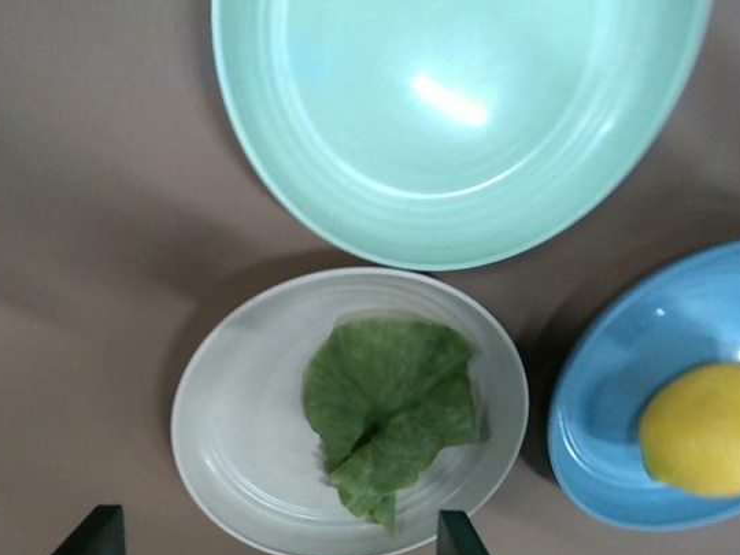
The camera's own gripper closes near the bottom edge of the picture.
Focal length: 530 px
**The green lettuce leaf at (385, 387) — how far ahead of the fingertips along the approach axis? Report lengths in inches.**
5.1

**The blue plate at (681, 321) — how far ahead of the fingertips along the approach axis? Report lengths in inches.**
5.6

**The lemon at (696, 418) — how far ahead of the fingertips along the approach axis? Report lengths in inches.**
5.1

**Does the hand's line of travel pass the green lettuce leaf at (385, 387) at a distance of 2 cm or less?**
no

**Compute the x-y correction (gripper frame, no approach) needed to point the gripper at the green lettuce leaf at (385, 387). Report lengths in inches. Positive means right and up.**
[1.9, 0.9]

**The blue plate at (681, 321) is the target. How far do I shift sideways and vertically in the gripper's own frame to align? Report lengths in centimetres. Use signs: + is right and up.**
[22.0, 5.8]

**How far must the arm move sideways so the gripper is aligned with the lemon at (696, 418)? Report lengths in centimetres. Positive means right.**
22.1

